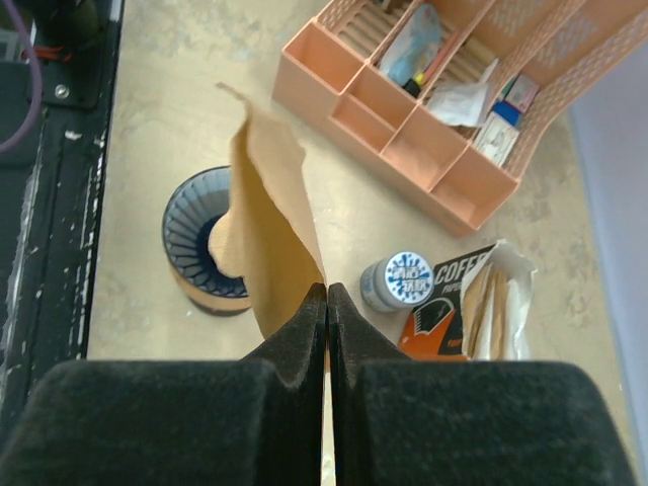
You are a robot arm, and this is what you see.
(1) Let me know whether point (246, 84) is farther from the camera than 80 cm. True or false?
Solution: false
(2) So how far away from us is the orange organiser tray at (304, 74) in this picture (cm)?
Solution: 45.9 cm
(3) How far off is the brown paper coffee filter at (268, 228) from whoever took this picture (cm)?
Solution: 14.3 cm
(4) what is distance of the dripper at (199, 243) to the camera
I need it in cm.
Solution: 31.8 cm
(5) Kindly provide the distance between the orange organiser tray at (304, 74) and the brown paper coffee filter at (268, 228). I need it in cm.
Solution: 37.1 cm
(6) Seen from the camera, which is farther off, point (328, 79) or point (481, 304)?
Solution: point (328, 79)
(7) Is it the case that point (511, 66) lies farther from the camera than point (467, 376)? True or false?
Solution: true
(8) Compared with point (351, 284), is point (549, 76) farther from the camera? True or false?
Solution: true
